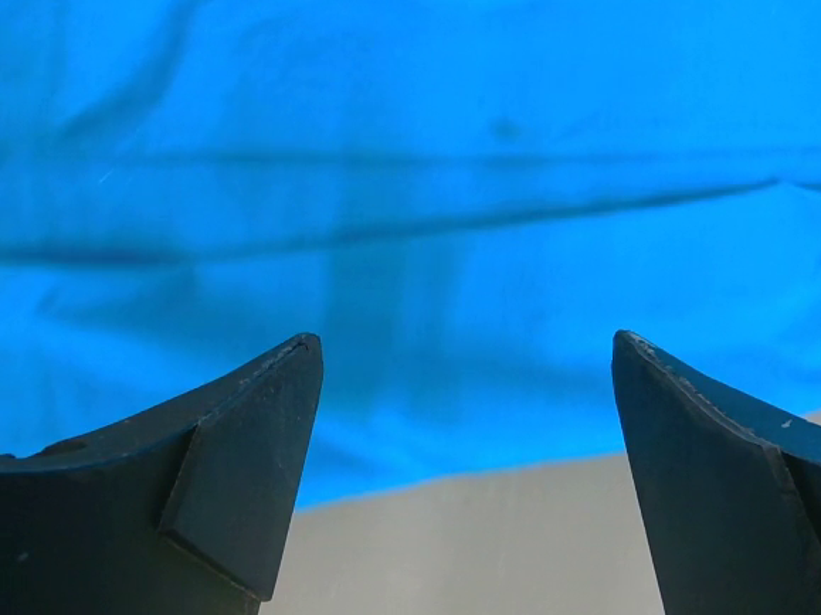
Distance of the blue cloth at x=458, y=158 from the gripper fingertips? 77 millimeters
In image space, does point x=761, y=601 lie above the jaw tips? no
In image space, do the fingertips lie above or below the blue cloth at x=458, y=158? below
